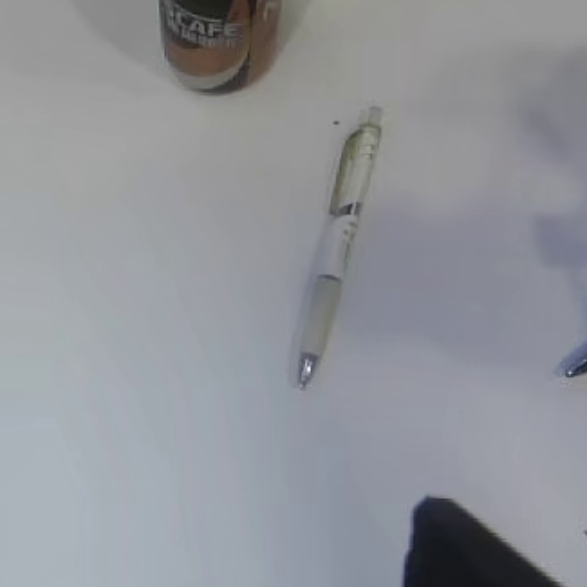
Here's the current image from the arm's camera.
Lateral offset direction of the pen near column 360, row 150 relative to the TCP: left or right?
right
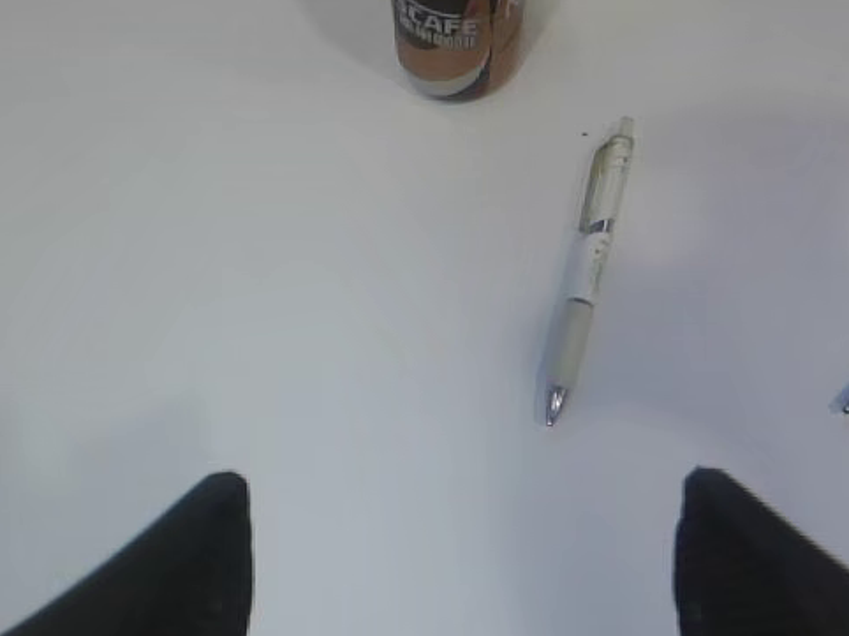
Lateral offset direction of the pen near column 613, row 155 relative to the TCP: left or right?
right
